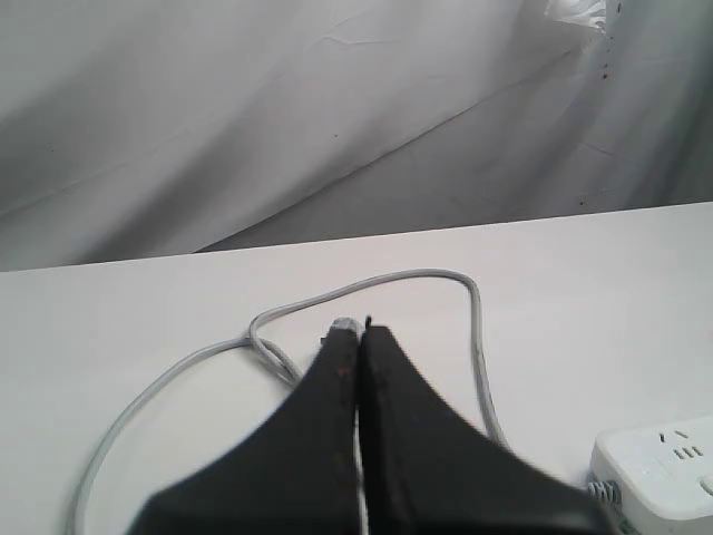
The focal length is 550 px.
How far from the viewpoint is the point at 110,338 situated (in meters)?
0.505

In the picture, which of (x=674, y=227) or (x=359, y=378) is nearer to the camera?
(x=359, y=378)

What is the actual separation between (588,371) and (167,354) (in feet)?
1.169

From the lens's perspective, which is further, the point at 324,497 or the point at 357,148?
the point at 357,148

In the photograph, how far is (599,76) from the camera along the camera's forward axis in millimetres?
1041

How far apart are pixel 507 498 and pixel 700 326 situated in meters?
0.556

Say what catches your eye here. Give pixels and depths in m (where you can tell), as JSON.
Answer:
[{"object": "strip", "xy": [658, 467], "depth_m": 0.325}, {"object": "cord", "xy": [478, 334]}]

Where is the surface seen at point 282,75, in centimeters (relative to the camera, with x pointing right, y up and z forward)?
(-11.1, 25.7, 84.4)

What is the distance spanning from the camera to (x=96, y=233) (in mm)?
819

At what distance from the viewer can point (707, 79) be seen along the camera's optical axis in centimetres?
103.9

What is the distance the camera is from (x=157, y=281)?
600 mm

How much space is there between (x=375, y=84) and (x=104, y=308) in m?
0.566

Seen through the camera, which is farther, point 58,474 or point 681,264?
point 681,264

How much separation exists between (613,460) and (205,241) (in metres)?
0.714

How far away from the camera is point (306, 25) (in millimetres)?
830

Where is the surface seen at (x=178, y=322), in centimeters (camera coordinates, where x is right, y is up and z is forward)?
(-16.8, -7.6, 52.7)

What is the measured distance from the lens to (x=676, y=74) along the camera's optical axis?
104.6 centimetres

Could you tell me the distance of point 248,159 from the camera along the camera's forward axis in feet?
2.878
